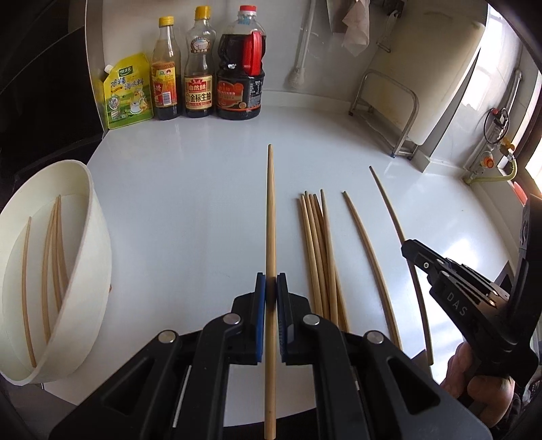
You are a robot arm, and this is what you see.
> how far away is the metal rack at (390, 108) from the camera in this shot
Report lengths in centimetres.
37.7 centimetres
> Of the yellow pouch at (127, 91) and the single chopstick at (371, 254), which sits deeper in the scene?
The yellow pouch
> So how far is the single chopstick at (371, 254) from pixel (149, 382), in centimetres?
25.9 centimetres
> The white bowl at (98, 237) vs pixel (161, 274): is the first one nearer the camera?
Yep
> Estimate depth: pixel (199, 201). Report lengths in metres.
0.255 metres
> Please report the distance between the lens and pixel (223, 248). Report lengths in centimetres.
22.2 centimetres
